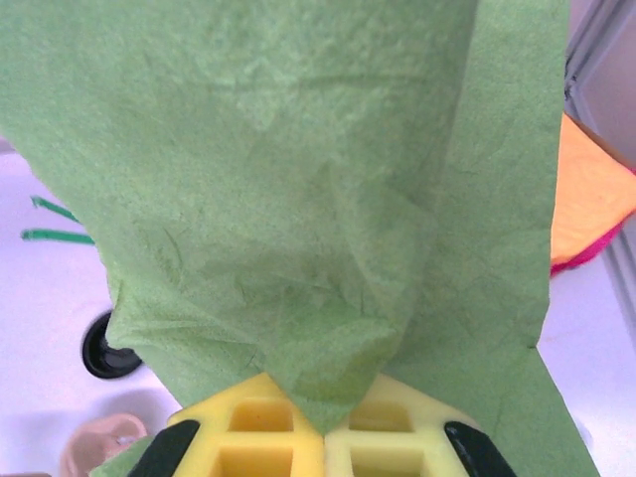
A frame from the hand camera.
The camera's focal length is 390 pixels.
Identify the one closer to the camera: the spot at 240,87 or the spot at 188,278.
The spot at 240,87 is nearer.
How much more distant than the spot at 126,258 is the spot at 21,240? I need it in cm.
Something like 53.2 cm.
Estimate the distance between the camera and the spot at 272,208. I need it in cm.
It's 6.5 cm away.
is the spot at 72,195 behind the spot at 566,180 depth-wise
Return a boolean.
False
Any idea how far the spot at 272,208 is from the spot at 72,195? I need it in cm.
Roughly 4.3 cm in a straight line.
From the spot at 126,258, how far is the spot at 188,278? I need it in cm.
Around 1.6 cm, point to point.
